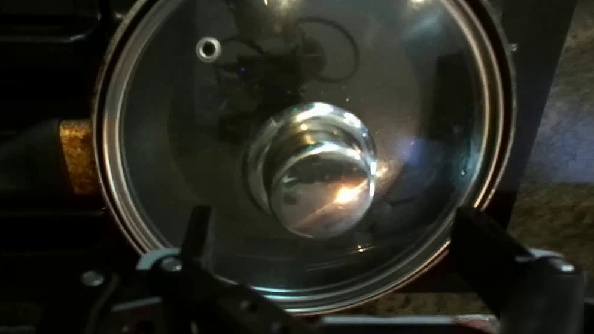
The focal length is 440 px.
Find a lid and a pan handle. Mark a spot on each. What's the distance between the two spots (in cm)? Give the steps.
Lid: at (230, 134), depth ≈ 21.7 cm
Pan handle: at (12, 175), depth ≈ 20.6 cm
Gap across the image ≈ 10.3 cm
Depth gap = 21.7 - 20.6 = 1.1 cm
Straight-line distance = √(gap across the image² + depth gap²) = √(10.3² + 1.1²) = 10.4 cm
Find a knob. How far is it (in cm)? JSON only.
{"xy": [310, 157], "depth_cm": 18.3}
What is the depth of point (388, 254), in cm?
25.2
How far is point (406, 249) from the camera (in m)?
0.249
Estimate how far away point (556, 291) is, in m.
0.098
